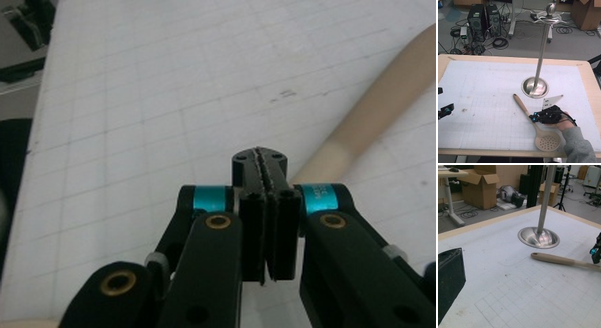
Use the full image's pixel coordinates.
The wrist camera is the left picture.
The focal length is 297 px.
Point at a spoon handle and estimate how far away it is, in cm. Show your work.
Pixel: (387, 87)
Edge pixels: (365, 92), (396, 120)
Size in the image = √((396 - 365)² + (120 - 92)²) = 42 px
True size ≈ 2.1 cm
Depth = focal length × true size / size in the image = 297 × 2.1 / 42 = 14.9 cm
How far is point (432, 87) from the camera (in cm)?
15.5
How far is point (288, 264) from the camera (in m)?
0.077
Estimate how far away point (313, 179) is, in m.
0.121
